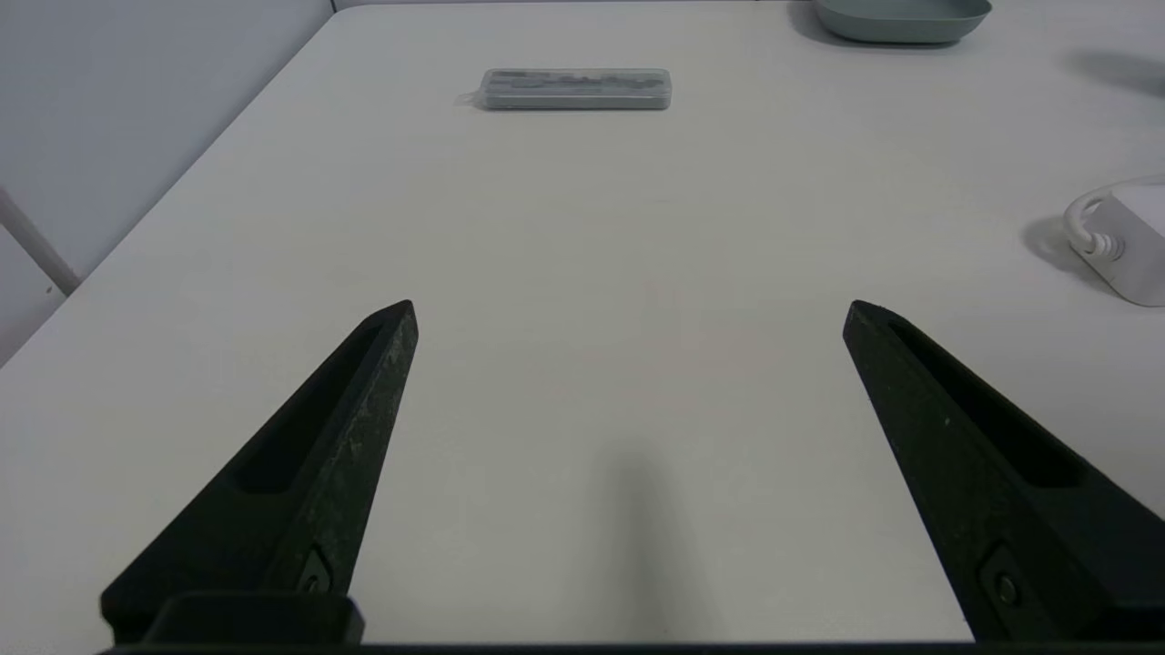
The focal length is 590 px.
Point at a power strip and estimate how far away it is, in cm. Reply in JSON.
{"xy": [1133, 246], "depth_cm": 24.7}
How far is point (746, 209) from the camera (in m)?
0.306
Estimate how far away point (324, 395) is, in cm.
9.3
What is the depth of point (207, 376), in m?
0.232
